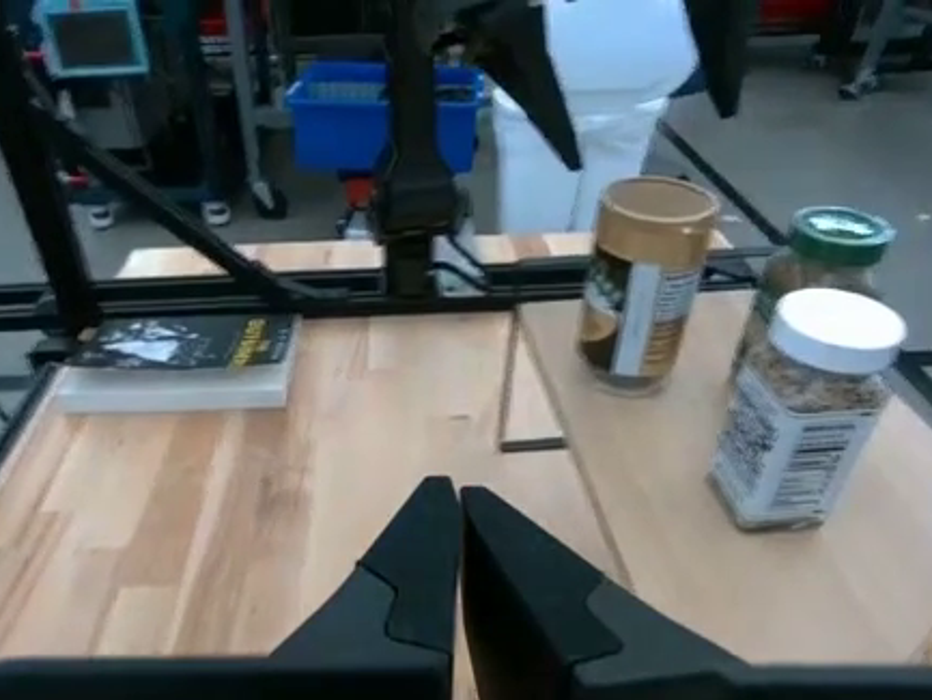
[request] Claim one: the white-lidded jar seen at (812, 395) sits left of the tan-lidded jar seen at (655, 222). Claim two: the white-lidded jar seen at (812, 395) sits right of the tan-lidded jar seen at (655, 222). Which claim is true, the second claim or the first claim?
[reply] the second claim
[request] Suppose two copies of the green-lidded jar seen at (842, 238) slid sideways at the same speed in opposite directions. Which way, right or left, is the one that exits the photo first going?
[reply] right
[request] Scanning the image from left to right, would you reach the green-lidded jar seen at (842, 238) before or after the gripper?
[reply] after
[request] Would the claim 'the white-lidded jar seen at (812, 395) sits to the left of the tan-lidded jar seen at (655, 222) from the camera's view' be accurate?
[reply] no
